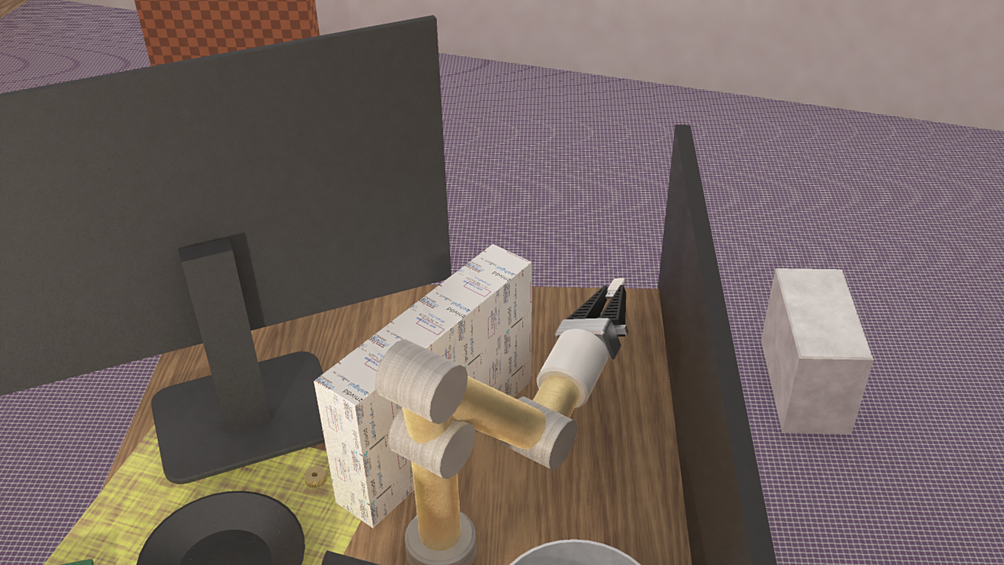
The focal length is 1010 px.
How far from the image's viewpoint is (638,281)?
2.82m

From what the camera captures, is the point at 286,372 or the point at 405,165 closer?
the point at 405,165

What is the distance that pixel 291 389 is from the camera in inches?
52.01

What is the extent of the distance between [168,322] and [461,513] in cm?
40.0

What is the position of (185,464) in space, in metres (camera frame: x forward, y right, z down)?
(1.225, -0.382, 0.219)

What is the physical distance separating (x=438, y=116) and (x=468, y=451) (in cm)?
37.8

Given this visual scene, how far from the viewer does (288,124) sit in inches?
42.30

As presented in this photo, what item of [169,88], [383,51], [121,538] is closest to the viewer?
[169,88]

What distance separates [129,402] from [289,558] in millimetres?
1532

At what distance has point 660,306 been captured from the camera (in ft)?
4.78

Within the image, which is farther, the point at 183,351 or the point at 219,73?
the point at 183,351

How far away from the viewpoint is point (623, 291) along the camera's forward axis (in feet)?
4.20

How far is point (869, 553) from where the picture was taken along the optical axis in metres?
2.12

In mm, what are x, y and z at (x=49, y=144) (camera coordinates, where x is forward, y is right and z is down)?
(989, -442, -134)

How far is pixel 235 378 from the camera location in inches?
47.88

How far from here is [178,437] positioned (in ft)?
4.13

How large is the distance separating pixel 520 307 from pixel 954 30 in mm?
2630
